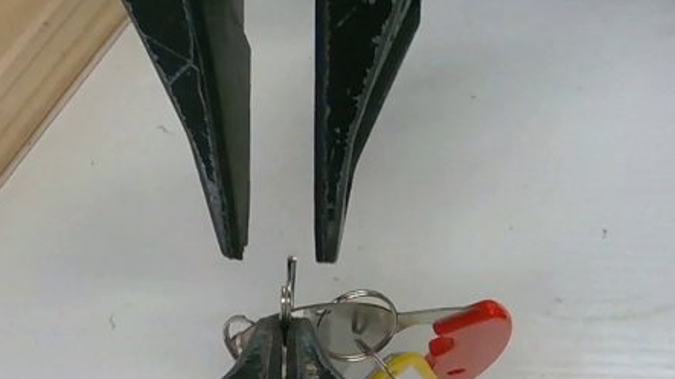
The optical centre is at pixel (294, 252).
Compute the offset of the red-tagged key from the fingertips (where they meet when closed) in the camera frame, x right, y down, z forward, in centimetres.
[5.6, 0.9, 3.2]
